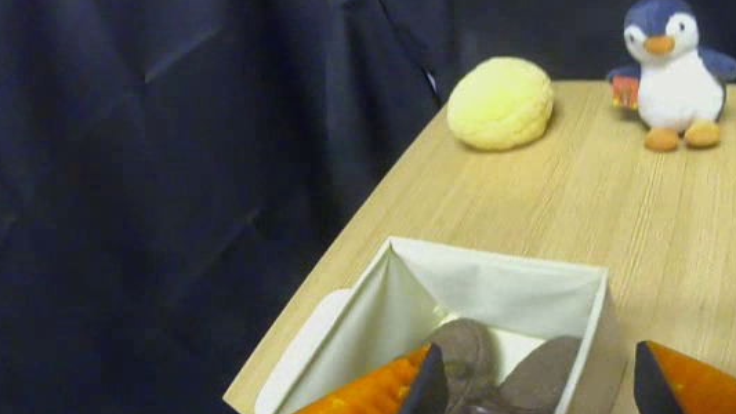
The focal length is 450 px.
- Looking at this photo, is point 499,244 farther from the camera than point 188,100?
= no
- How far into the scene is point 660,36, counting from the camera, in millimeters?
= 438
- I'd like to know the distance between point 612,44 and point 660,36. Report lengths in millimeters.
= 347
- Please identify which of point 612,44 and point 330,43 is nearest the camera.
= point 612,44
